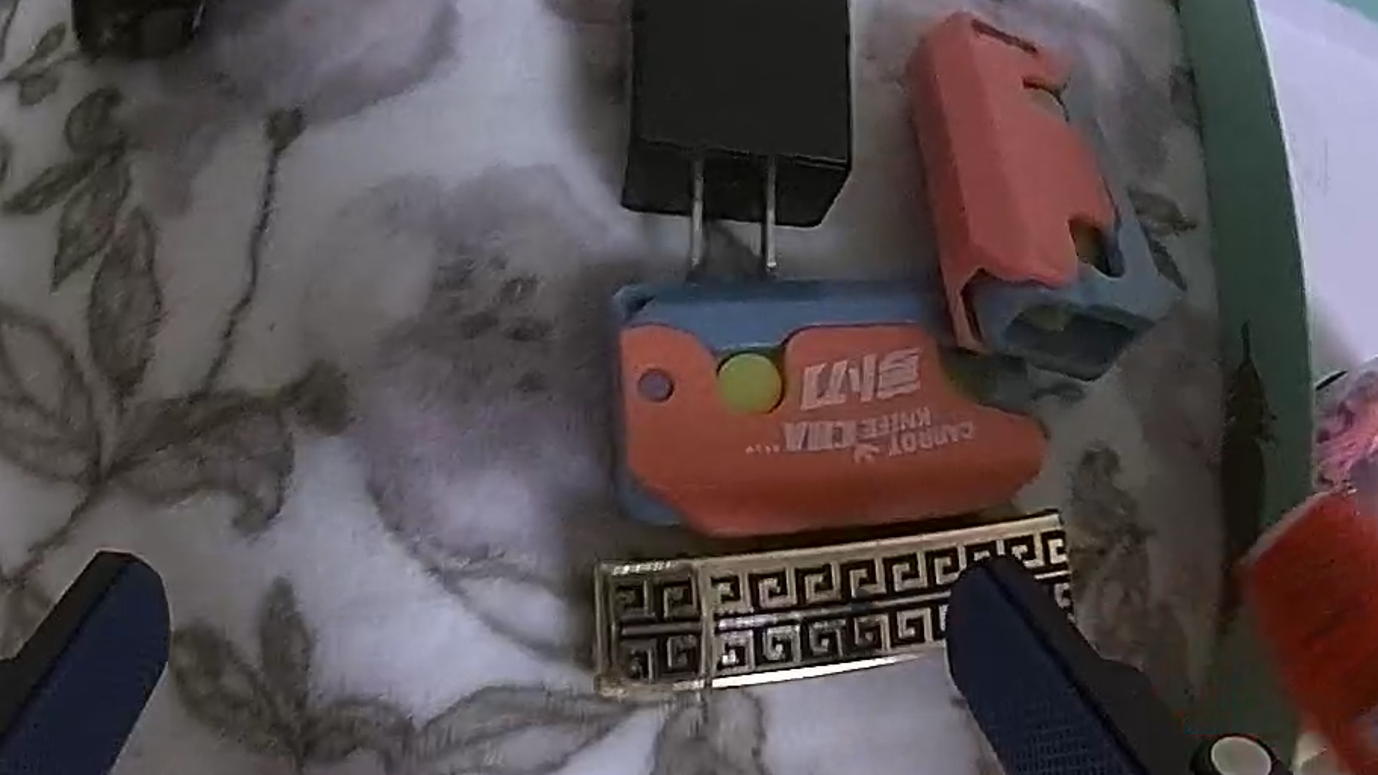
If you cropped rows off the top of the photo one at a time, which of the black charger or the gold patterned bar would disappear first? The black charger.
If y increases upward from the bottom of the image, is the y of the black charger minus the y of the gold patterned bar positive or negative? Positive.
